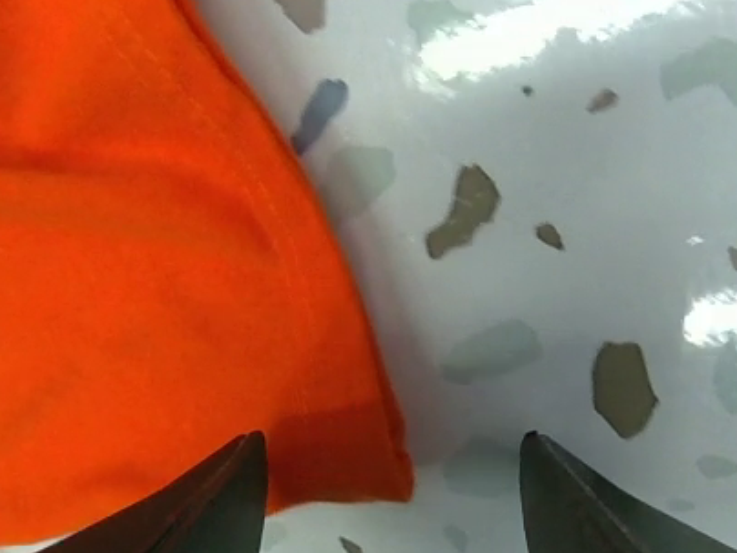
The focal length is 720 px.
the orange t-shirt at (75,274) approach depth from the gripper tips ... 3.4 centimeters.
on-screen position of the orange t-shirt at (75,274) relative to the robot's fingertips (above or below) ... Above.
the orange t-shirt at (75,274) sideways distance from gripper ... Left by 7.0 centimeters.
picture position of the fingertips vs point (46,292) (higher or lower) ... Lower.
